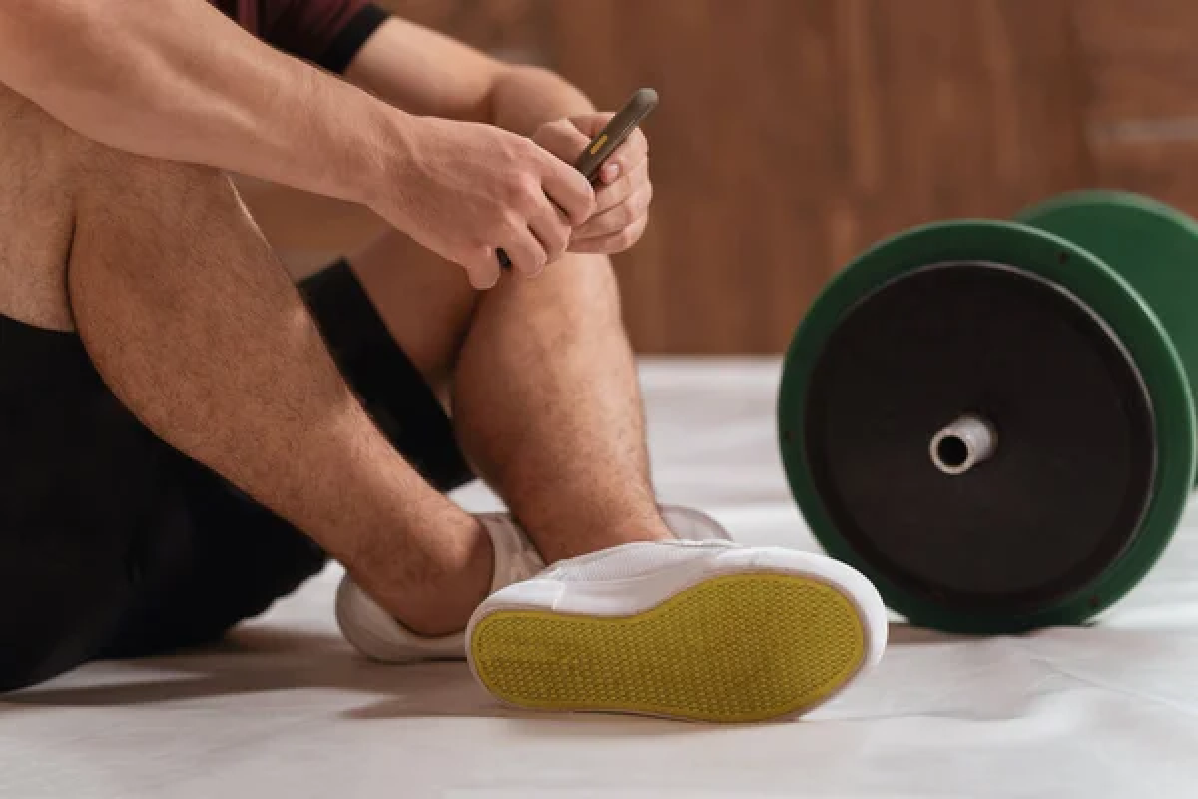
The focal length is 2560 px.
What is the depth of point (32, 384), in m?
1.70
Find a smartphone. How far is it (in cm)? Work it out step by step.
Position in the image: (607, 140)
Edge pixels: (500, 264), (653, 90)
Apparent size = sqrt((653 - 500)^2 + (264 - 90)^2) = 232 px
Actual size: about 15.7 cm
Depth = focal length * actual size / apparent size = 2560 * 15.7 / 232 = 173.2 cm
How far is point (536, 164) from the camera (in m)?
1.69
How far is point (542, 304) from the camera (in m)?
1.89
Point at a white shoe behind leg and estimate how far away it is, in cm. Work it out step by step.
Position in the image: (510, 570)
Edge pixels: (346, 638), (693, 510)
Apparent size = sqrt((693 - 346)^2 + (638 - 510)^2) = 370 px
Actual size: about 26.5 cm
Depth = focal length * actual size / apparent size = 2560 * 26.5 / 370 = 183.4 cm
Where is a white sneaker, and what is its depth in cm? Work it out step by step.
Position in the image: (679, 634)
Edge pixels: (472, 642), (883, 626)
Apparent size = sqrt((883 - 472)^2 + (642 - 626)^2) = 411 px
Actual size: about 26.2 cm
Depth = focal length * actual size / apparent size = 2560 * 26.2 / 411 = 163.2 cm
